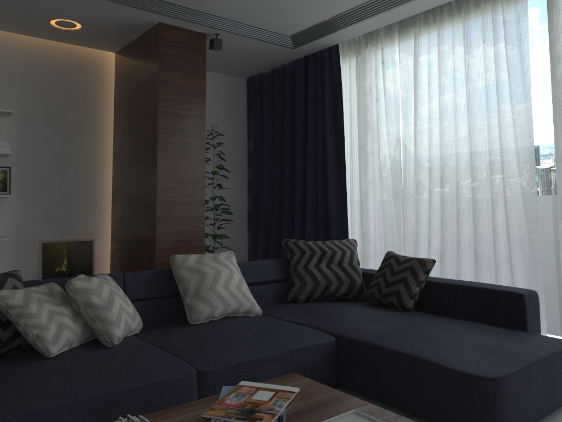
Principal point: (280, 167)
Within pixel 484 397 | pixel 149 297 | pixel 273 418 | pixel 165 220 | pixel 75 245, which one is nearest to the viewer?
pixel 273 418

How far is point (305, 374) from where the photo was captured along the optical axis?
2396 mm

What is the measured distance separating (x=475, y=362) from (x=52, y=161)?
400cm

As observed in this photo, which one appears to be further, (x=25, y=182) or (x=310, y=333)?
(x=25, y=182)

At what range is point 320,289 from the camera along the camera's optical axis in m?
3.38

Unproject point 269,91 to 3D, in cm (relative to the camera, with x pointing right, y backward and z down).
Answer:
(-13, -554, -87)

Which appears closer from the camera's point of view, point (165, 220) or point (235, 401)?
point (235, 401)

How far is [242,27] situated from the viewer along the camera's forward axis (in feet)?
13.9

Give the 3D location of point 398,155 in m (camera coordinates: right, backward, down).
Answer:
(1.01, -4.17, -0.11)

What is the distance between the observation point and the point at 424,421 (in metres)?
2.22

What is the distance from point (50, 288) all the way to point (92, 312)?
273mm

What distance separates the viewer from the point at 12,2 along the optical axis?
3702mm

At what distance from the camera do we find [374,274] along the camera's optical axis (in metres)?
3.50

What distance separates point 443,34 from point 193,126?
221 centimetres

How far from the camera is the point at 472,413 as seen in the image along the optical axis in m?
1.99

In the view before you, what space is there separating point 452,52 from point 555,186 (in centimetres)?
127

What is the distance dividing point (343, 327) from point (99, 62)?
3694mm

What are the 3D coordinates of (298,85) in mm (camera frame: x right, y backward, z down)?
(183, -5132, -864)

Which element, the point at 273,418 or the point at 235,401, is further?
the point at 235,401

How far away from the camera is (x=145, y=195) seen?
4154 mm

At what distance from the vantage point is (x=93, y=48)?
15.6 ft

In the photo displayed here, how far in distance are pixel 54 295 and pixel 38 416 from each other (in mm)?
801

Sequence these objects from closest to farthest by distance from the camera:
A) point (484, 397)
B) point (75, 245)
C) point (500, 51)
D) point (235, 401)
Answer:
point (235, 401), point (484, 397), point (500, 51), point (75, 245)
